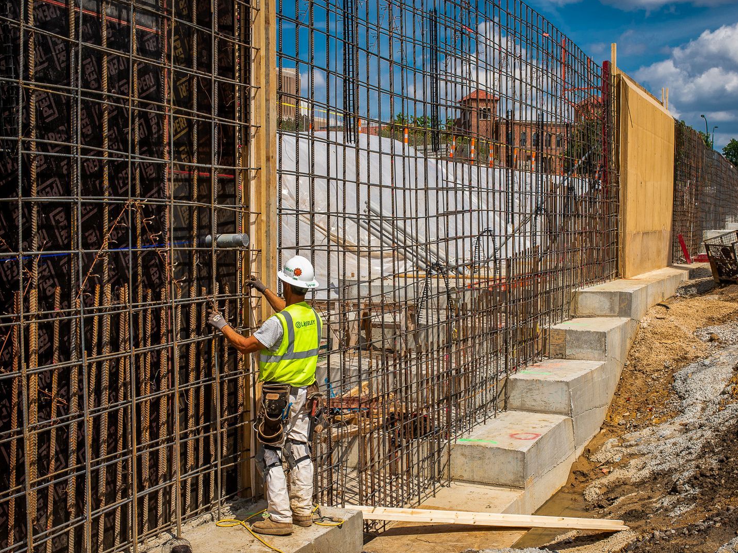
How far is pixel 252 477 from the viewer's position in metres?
5.70

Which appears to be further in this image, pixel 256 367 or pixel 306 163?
pixel 306 163

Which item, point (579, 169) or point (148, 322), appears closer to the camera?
point (148, 322)

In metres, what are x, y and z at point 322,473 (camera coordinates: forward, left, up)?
(6.10, 0.36, -1.53)

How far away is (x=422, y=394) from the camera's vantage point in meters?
7.69

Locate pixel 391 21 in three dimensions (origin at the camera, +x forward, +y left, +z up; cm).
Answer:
(708, -20, 226)

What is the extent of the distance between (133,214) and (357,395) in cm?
356

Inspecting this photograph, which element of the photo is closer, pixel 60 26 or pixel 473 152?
pixel 60 26

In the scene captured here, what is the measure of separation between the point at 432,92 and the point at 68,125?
4277 mm

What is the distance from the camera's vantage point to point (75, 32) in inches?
173

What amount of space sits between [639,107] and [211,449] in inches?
473

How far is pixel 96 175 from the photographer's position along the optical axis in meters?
4.57

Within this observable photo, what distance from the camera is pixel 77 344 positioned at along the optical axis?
4316mm

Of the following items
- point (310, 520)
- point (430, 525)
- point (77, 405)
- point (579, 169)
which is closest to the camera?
point (77, 405)

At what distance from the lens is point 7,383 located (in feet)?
13.4

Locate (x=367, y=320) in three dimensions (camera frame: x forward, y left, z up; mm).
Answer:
(6638, 8, -374)

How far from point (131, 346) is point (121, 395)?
1.15 ft

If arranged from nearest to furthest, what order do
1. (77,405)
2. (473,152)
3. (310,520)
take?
1. (77,405)
2. (310,520)
3. (473,152)

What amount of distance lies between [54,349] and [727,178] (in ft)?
104

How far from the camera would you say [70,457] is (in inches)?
167

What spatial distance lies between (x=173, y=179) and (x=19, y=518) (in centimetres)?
217

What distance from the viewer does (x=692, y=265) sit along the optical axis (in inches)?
758

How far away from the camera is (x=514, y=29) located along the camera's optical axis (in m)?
10.0
